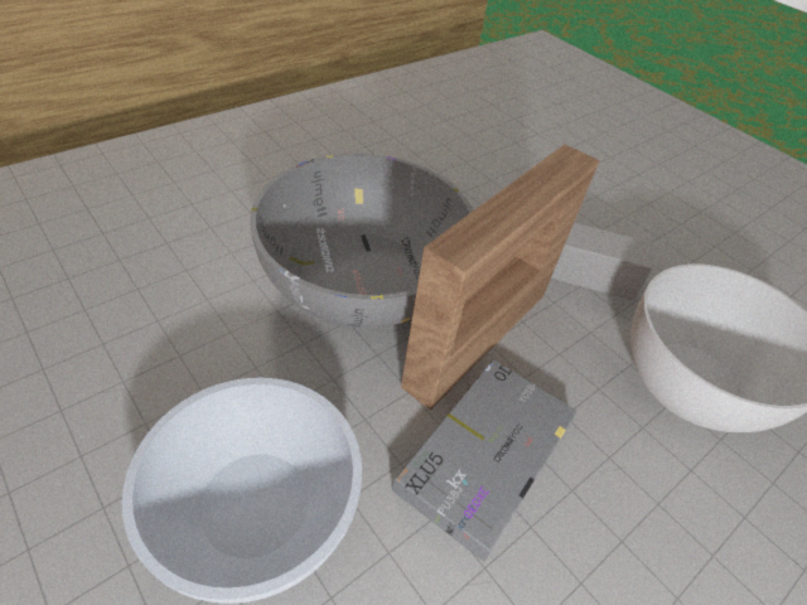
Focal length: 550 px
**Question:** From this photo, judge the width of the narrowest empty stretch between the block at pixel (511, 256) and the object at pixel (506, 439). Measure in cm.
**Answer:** approximately 1.0cm

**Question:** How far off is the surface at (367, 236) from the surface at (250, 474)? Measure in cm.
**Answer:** approximately 21.9cm

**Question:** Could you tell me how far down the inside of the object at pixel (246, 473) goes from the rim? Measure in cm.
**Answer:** approximately 3.7cm

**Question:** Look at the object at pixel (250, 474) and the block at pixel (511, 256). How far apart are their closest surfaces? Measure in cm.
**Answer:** approximately 6.0cm

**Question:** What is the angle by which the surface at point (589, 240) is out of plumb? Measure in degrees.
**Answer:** approximately 90°

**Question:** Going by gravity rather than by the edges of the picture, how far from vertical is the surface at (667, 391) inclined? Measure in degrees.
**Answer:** approximately 15°

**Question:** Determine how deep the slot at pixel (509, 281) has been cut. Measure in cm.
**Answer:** approximately 2.1cm

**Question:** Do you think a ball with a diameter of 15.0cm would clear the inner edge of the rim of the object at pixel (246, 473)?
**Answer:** nope

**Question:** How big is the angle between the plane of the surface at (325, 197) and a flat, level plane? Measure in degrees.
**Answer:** approximately 64°

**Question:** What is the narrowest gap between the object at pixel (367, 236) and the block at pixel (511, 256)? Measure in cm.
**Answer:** approximately 0.8cm

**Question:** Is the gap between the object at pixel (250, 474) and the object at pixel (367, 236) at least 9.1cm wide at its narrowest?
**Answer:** nope

